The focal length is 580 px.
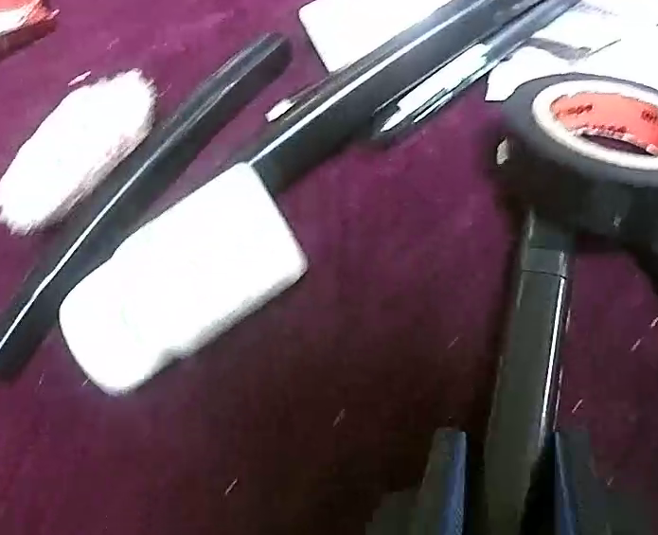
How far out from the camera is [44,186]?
164 mm

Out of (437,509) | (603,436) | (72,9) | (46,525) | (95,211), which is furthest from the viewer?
(72,9)

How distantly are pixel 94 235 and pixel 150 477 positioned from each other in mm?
73

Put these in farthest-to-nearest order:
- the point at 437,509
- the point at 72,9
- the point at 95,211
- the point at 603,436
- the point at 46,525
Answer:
1. the point at 72,9
2. the point at 95,211
3. the point at 46,525
4. the point at 603,436
5. the point at 437,509

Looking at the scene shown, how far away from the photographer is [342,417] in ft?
0.456

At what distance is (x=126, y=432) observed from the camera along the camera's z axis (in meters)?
0.151

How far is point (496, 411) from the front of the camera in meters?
0.118

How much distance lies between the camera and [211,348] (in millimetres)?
156

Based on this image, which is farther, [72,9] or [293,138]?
[72,9]

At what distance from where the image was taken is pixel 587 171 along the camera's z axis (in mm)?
124

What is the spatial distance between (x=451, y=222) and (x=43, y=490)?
14.3cm

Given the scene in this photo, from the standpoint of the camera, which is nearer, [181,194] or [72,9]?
[181,194]

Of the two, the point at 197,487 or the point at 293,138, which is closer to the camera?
the point at 197,487

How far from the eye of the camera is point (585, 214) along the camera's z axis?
0.423ft

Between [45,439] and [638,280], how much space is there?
176 millimetres

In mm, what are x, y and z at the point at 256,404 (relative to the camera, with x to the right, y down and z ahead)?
(-20, 34, 146)

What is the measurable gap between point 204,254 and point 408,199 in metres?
0.062

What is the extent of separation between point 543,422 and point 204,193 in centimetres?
9.5

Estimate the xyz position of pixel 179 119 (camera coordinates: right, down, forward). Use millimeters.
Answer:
(-51, -47, 183)

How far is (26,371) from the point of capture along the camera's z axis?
0.554 ft

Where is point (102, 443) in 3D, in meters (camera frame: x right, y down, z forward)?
(-0.067, 0.047, 0.151)

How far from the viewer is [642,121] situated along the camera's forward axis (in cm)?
14.3

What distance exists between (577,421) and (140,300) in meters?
0.107
